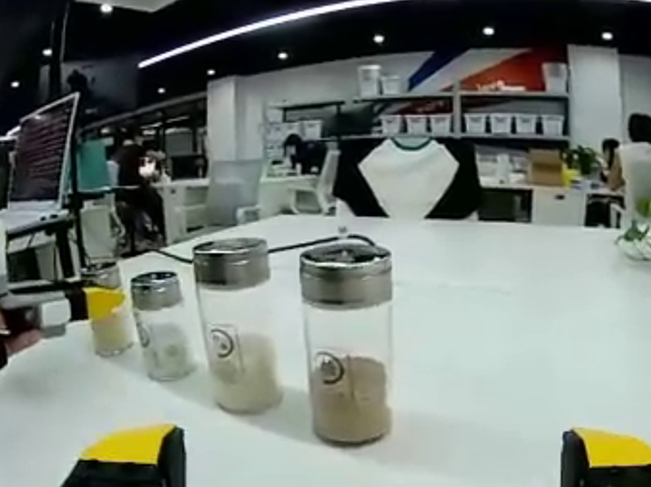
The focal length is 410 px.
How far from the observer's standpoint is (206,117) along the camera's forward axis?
5.821 m

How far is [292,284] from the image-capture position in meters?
0.587

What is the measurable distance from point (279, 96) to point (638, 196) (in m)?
4.903

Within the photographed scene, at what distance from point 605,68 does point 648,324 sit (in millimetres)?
5107

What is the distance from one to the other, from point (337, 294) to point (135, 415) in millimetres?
197

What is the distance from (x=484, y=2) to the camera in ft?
12.556

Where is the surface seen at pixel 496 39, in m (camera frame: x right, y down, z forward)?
(2.137, -2.686, 4.442)

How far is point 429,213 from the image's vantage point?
121.6 cm

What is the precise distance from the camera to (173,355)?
323mm

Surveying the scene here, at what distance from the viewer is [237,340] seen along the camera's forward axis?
265 mm

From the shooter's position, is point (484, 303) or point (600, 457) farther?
point (484, 303)

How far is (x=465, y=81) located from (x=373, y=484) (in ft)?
17.542

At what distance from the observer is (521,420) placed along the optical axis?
0.785 feet

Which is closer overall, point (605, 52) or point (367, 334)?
point (367, 334)

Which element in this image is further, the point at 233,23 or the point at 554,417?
the point at 233,23

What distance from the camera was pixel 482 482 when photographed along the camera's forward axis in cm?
18.9

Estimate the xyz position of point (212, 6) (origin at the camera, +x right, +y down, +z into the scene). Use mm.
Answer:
(-1312, -2590, 3802)

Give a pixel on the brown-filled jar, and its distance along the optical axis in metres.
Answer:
(346,342), 0.221 metres
